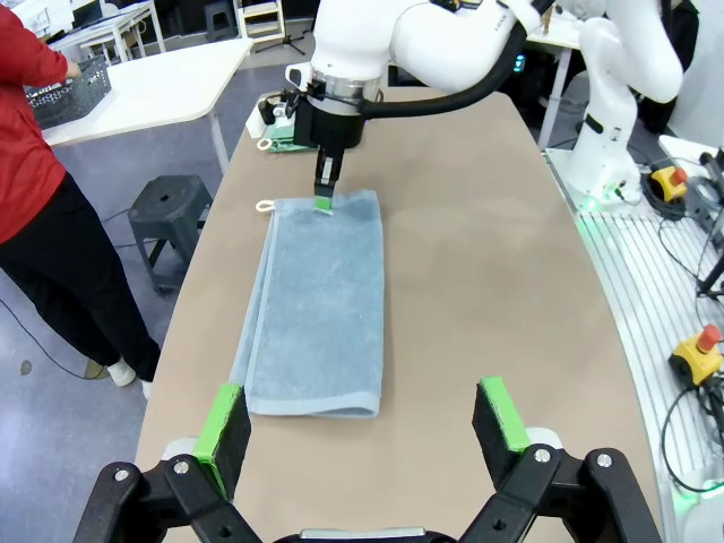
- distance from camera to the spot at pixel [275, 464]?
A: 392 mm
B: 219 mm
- A
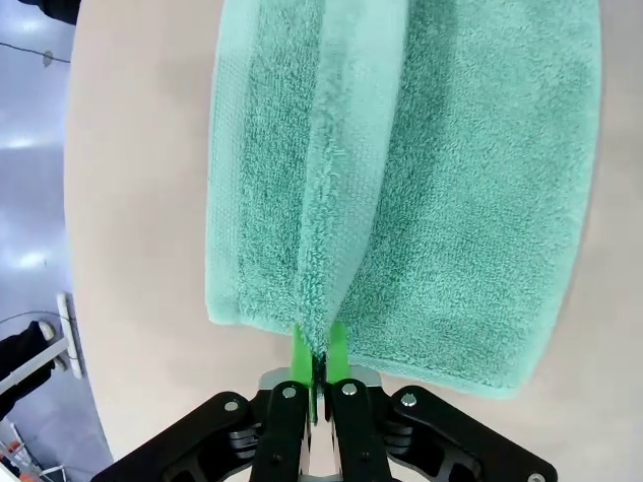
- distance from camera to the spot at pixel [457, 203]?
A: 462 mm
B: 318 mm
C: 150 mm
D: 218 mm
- C
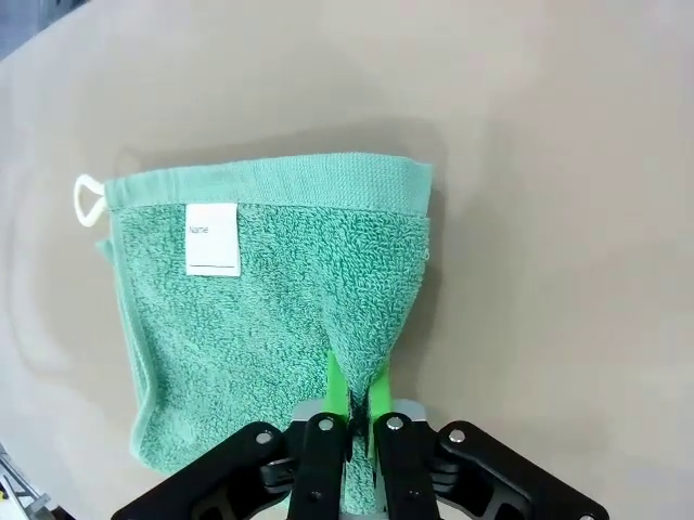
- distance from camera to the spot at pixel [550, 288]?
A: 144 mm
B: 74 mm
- A
